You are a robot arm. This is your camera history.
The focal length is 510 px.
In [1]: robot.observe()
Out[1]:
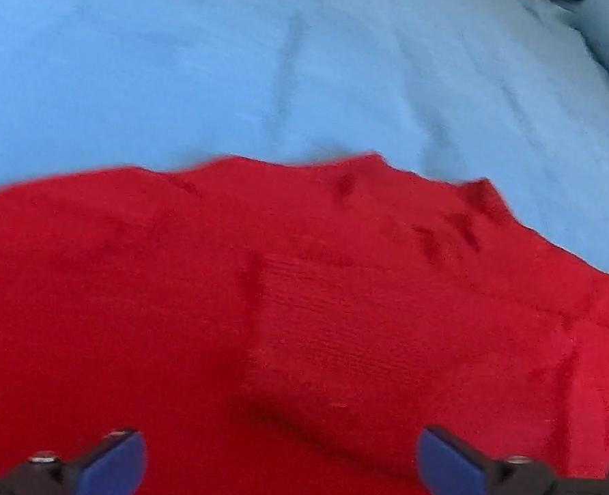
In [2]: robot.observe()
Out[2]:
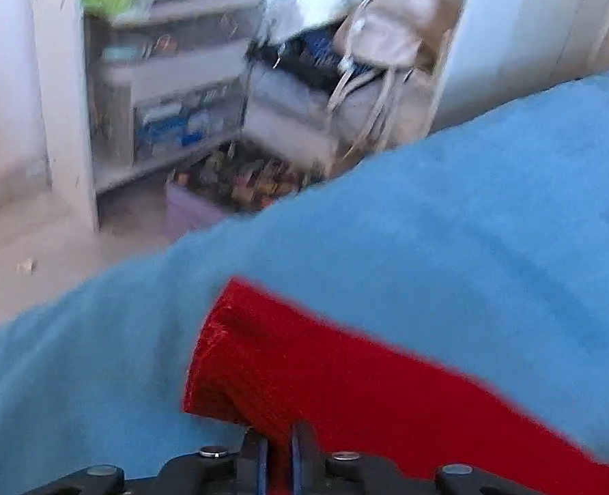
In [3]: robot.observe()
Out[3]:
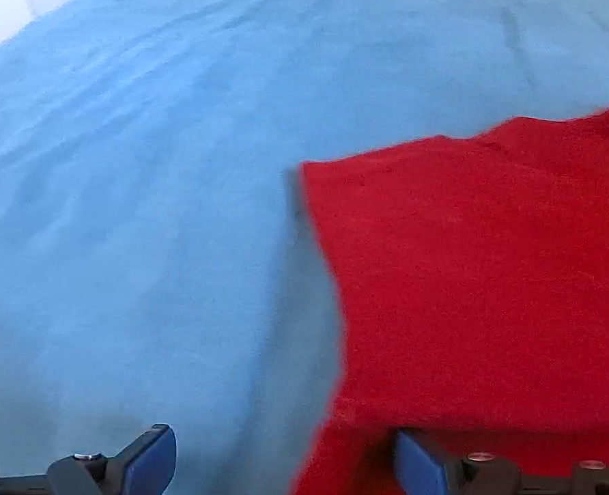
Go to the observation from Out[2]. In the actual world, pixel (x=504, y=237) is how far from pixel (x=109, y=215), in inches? Roughly 28.7 in.
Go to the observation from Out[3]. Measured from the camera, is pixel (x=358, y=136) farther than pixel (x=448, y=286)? Yes.
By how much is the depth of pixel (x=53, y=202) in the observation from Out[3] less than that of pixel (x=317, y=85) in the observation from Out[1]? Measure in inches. 3.8 in.
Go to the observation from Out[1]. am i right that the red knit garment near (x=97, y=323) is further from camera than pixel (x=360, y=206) No.
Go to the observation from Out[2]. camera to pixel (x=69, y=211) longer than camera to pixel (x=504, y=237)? Yes.
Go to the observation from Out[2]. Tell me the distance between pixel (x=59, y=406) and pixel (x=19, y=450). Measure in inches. Roughly 0.9 in.
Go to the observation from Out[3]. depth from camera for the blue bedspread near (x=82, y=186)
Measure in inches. Roughly 10.4 in.
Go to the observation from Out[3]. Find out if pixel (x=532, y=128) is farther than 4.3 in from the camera Yes.
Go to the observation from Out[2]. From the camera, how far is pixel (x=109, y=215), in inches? Roughly 33.4 in.
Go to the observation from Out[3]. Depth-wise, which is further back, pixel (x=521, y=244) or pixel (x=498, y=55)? Pixel (x=498, y=55).
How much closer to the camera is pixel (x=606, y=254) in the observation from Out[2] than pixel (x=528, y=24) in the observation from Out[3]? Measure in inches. 3.4 in.
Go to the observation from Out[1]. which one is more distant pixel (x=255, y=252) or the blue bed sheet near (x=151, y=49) The blue bed sheet near (x=151, y=49).
